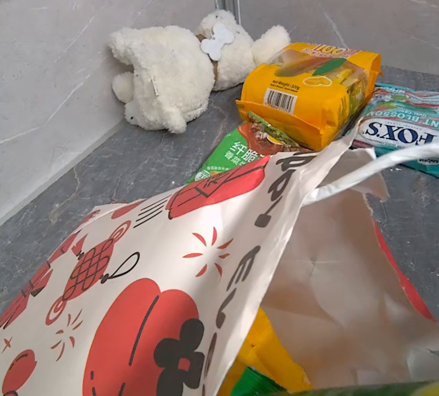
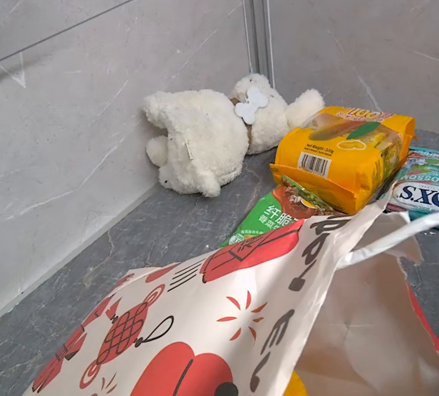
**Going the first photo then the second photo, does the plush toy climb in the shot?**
No.

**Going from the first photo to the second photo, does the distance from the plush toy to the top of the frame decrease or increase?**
Increase.

